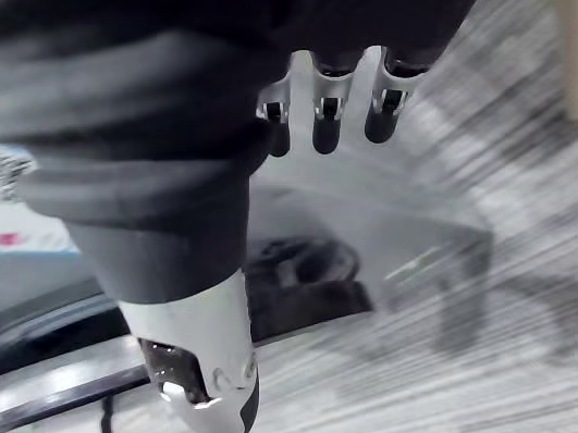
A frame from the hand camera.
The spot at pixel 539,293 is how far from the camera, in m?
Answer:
around 0.52 meters
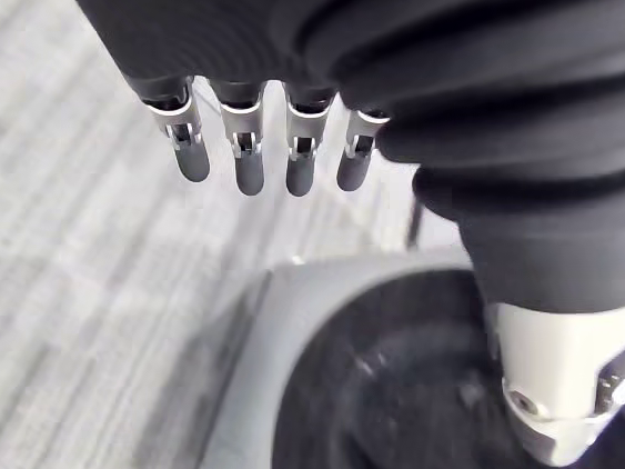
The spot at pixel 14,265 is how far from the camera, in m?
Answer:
around 0.50 meters
